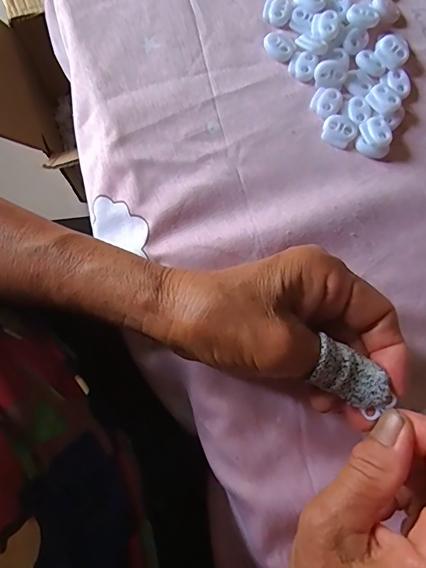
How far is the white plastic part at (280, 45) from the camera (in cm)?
29.6
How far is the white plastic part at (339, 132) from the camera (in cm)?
28.5
